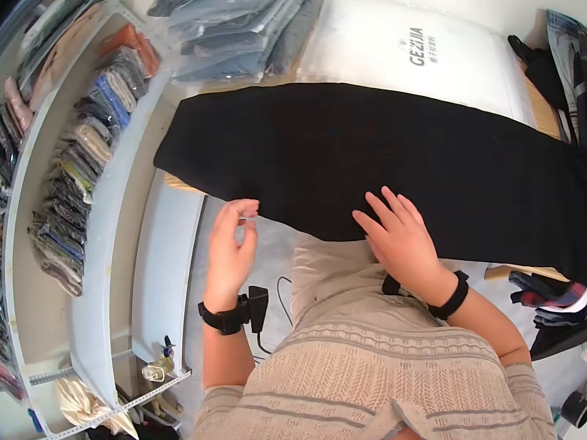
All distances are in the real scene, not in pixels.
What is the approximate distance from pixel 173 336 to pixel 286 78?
4.143ft

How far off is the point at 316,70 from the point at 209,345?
48.7 cm

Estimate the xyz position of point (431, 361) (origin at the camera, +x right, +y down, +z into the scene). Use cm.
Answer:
(12.6, 13.1, 17.4)

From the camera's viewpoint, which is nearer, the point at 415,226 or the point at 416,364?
the point at 416,364

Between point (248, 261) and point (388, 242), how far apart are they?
0.182m

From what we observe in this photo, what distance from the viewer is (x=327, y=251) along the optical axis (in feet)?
1.815

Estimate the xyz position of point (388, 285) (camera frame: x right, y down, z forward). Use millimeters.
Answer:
(169, 117, 405)

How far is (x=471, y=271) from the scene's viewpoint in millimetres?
854

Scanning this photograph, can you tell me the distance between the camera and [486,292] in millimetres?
878

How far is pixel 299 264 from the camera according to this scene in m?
0.581

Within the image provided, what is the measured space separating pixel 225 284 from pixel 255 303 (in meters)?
0.061

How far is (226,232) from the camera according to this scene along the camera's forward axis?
0.296m

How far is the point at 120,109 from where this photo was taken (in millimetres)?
692

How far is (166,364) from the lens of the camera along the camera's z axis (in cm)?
101.2

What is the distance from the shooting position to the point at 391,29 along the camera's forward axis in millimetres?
388

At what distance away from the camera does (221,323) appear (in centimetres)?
29.8

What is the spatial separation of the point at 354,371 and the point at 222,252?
20.5 centimetres

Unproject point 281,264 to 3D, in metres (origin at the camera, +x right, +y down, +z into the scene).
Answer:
(-0.057, 0.207, 1.144)

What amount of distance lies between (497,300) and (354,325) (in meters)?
1.235
